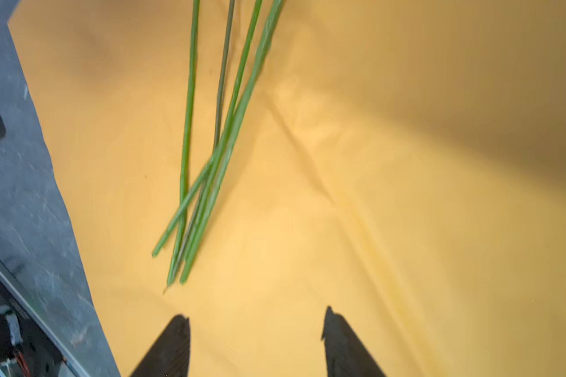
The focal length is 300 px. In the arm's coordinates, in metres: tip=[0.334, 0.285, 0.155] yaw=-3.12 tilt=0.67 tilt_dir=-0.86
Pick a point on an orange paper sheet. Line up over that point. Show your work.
Orange paper sheet: pixel (425, 135)
Where the gripper would land: (337, 241)
Error right in the image ~ 0.056 m
Error up in the image ~ 0.069 m
Image right, in the arm's axes = (cos(yaw), sin(yaw)) = (cos(-3.12), sin(-3.12)) = (-1.000, -0.022)
Image up, in the arm's axes = (-sin(yaw), cos(yaw)) = (0.022, -1.000)
Move = error right * image right + error up * image up = 0.056 * (-1.000, -0.022) + 0.069 * (0.022, -1.000) = (-0.054, -0.070) m
New position = tip + move = (0.334, 0.285) + (-0.054, -0.070) = (0.280, 0.215) m
Distance to move = sqrt((-0.054)**2 + (-0.070)**2) = 0.088 m
Lined up before moving (within 0.02 m)? 0.088 >= 0.02, so no
